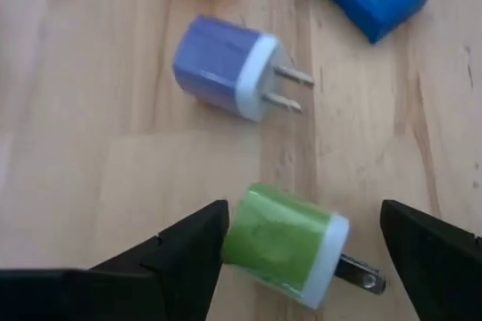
| depth to the green plug | 8.2 cm |
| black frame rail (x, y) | Not in this picture |
